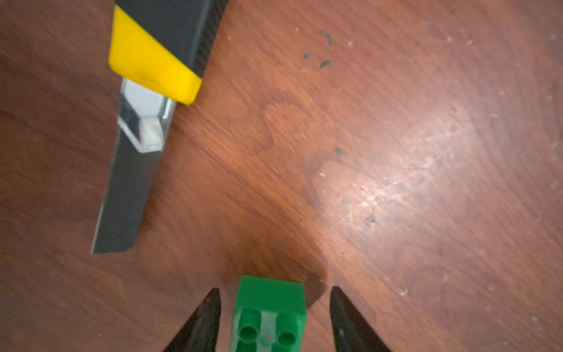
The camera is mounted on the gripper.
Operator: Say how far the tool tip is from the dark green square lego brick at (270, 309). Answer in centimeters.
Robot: 1.0 centimeters.
